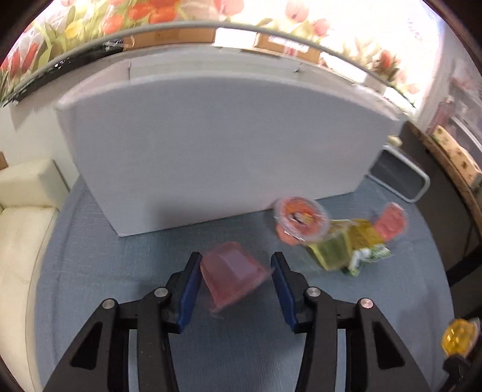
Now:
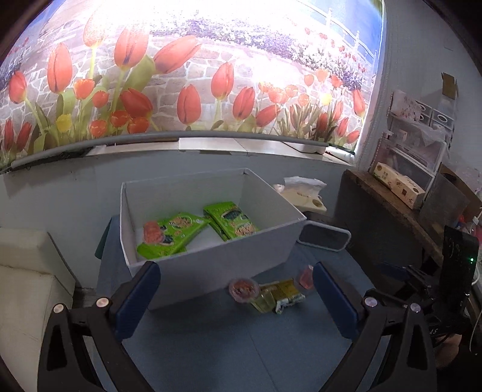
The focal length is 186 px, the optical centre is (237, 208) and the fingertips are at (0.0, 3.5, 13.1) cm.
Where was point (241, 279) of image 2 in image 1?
[298, 198]
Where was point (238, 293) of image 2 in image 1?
[293, 222]
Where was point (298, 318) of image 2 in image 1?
[382, 287]
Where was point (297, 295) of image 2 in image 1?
[380, 246]
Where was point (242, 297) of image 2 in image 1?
[301, 232]
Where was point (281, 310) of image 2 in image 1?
[358, 269]
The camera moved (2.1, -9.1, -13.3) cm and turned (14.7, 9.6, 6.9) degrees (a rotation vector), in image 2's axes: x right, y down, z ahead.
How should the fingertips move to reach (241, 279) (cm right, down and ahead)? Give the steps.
Match in image 1: (298, 198)
Lens distortion: too large to triangulate
Depth by eye ≈ 29.2 cm
Right of the camera ≈ 0.7 cm
Down from the camera ≈ 11.8 cm
Offset = (right, down, depth) - fingertips = (0.7, 11.8, 29.2) - (0.0, 3.5, 13.1) = (0.7, 8.3, 16.1) cm
Between the fingers? no
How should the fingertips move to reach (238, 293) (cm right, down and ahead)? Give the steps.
Match in image 1: (293, 222)
Lens distortion: too large to triangulate
Depth by eye ≈ 26.9 cm
Right of the camera ≈ 0.1 cm
Down from the camera ≈ 13.3 cm
Offset = (right, down, depth) - fingertips = (0.1, 13.3, 26.9) - (0.0, 3.5, 13.1) = (0.1, 9.8, 13.8) cm
Between the fingers? no
